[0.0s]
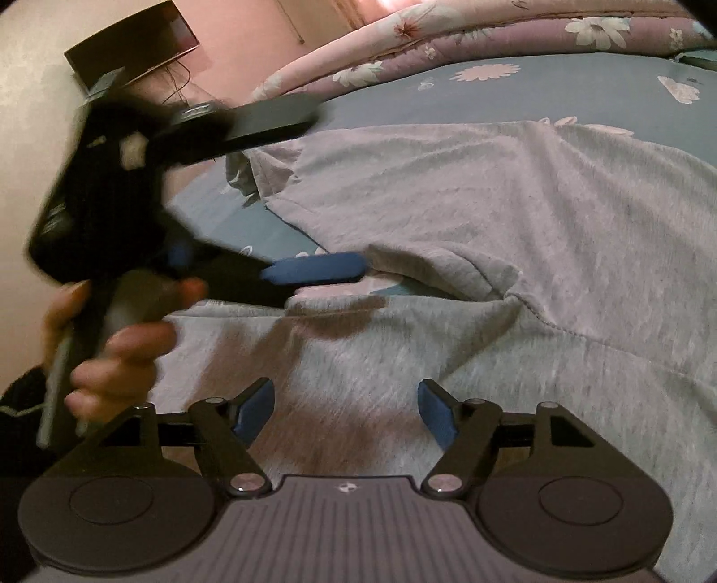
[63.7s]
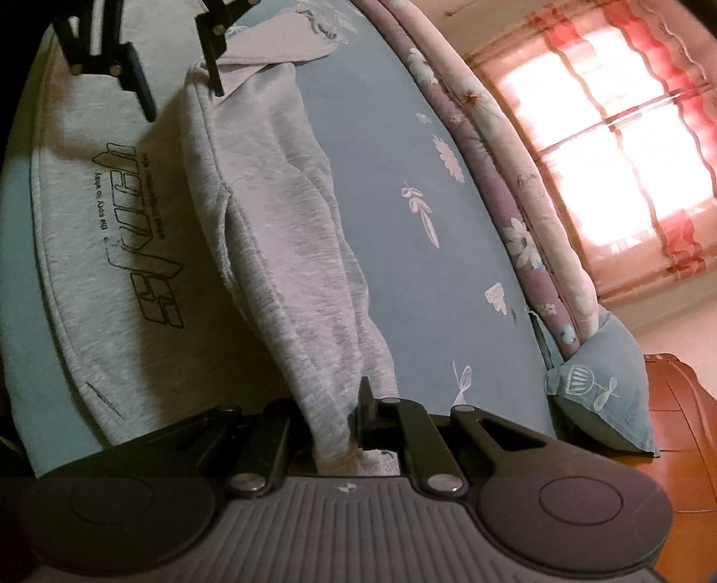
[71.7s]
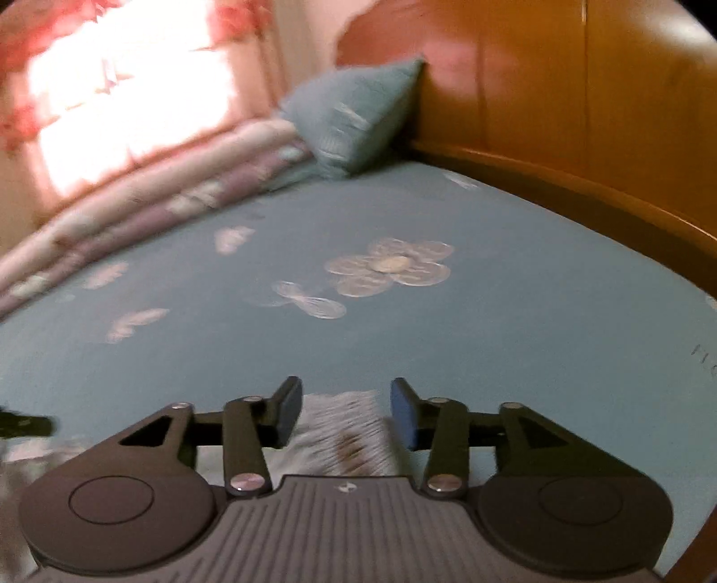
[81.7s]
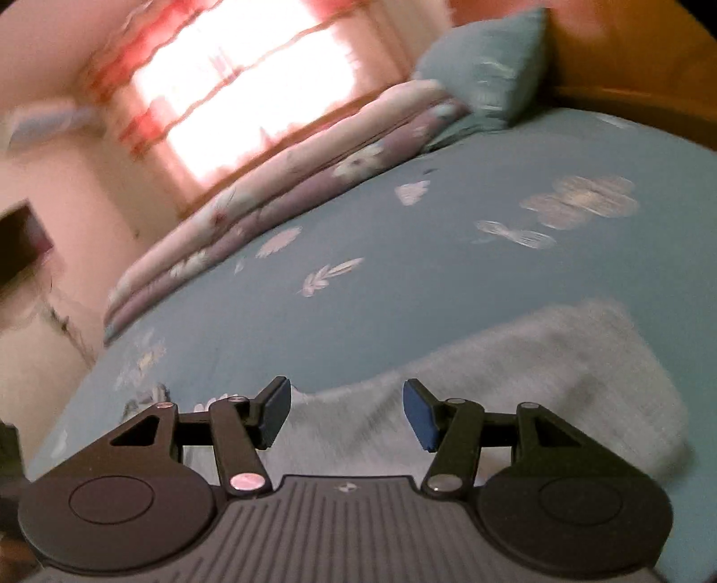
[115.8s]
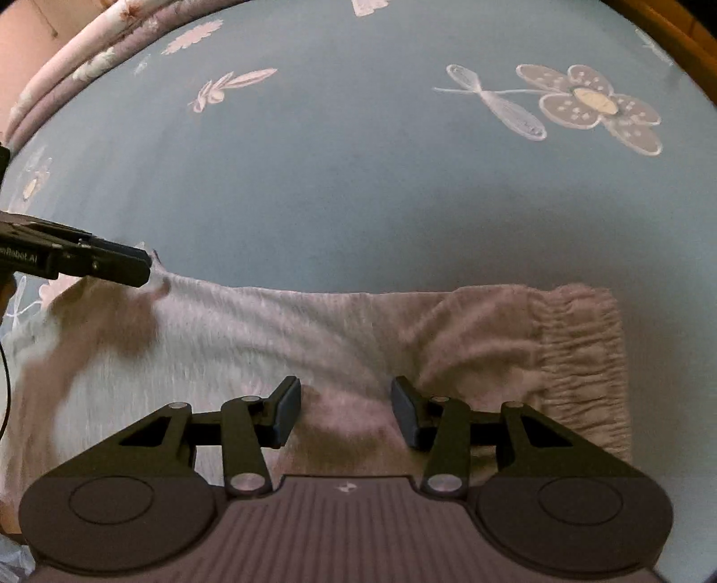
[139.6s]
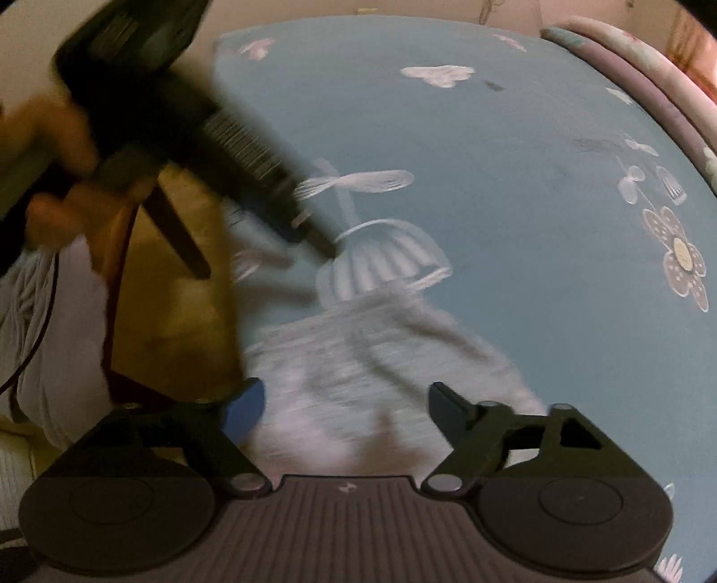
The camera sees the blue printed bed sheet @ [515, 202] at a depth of 12 inches.
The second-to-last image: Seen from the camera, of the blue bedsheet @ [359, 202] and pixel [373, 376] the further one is the blue bedsheet @ [359, 202].
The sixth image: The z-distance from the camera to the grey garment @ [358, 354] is 8 inches.
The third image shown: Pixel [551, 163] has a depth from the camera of 16 inches.
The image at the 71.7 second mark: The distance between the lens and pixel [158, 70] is 59 inches.
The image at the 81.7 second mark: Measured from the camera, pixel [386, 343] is 13 inches away.
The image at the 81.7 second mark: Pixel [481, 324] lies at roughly 11 inches from the camera.
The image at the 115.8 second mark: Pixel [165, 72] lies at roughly 17 inches from the camera.
